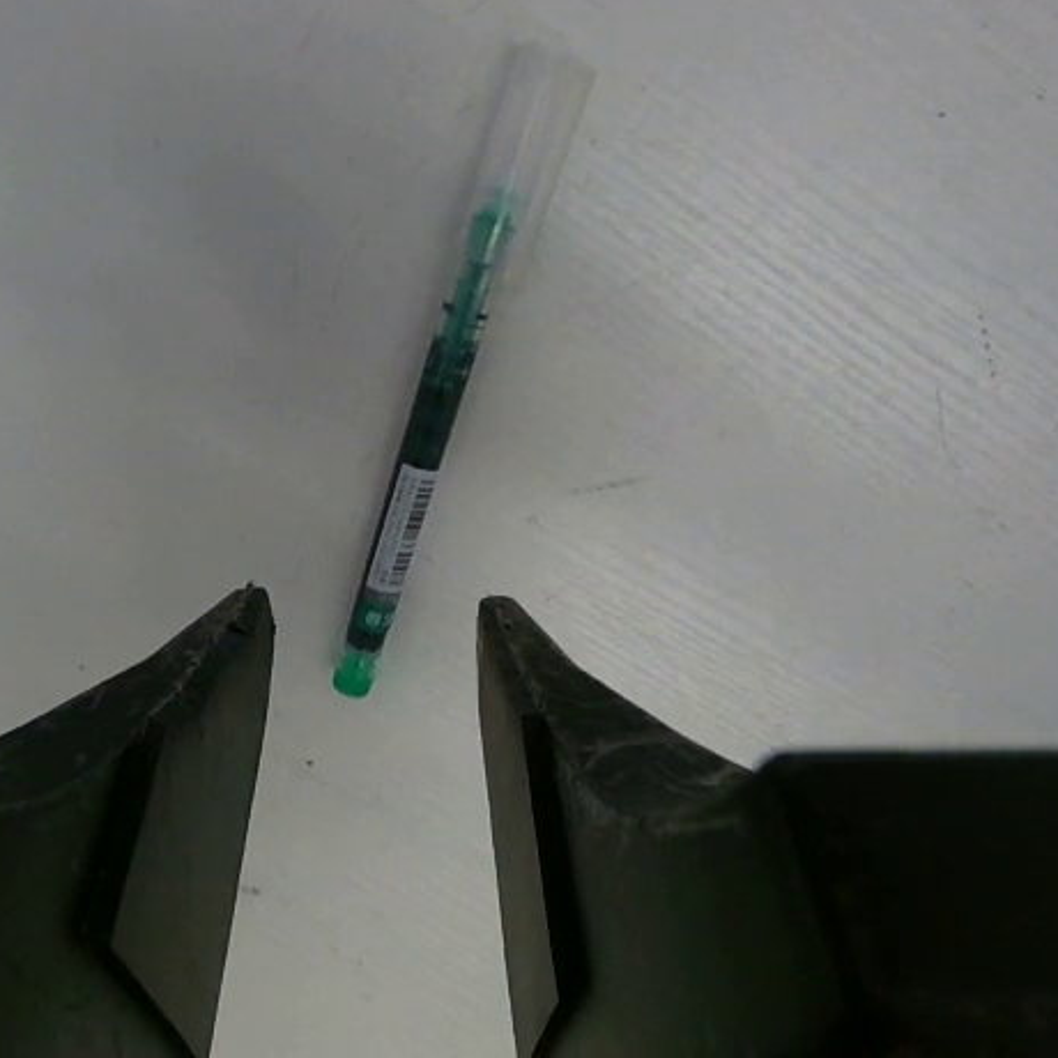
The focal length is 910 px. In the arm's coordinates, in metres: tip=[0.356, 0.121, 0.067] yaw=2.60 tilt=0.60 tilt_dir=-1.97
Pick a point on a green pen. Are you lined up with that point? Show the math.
Green pen: at (546, 86)
Spot straight below the gripper: (400, 531)
Offset right in the picture ≈ 0.027 m
Offset up in the picture ≈ 0.087 m
Picture right, in the arm's axes = (cos(yaw), sin(yaw)) = (cos(2.60), sin(2.60)) = (-0.857, 0.516)
Picture up, in the arm's axes = (-sin(yaw), cos(yaw)) = (-0.516, -0.857)
Move = offset right × picture right + offset up × picture up = 0.027 × (-0.857, 0.516) + 0.087 × (-0.516, -0.857) = (-0.068, -0.061) m
New position = tip + move = (0.356, 0.121) + (-0.068, -0.061) = (0.288, 0.060) m
Distance to move = √((-0.068)² + (-0.061)²) = 0.091 m
Lined up (within 0.02 m)? 0.091 ≥ 0.02, so no
